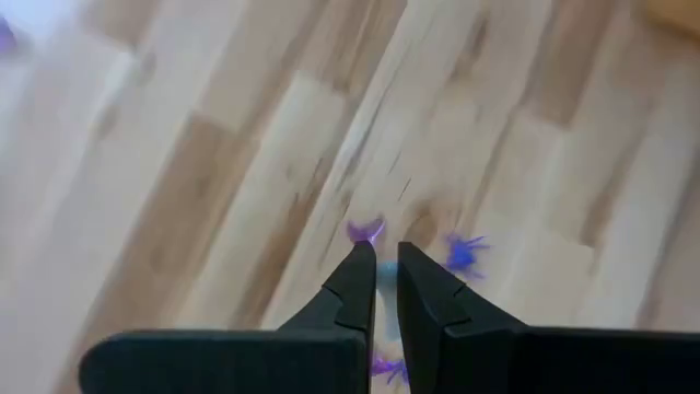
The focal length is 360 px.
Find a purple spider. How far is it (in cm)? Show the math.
Pixel: (463, 247)
Endpoints: (465, 275), (468, 240)
Size in pixels = √((468 − 465)² + (275 − 240)²) = 35 px
Actual size ≈ 2.2 cm
Distance = focal length × actual size ÷ size in pixels = 360 × 2.2 ÷ 35 = 22.6 cm
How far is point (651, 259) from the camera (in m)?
0.234
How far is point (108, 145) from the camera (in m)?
0.199
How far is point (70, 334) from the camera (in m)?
0.190
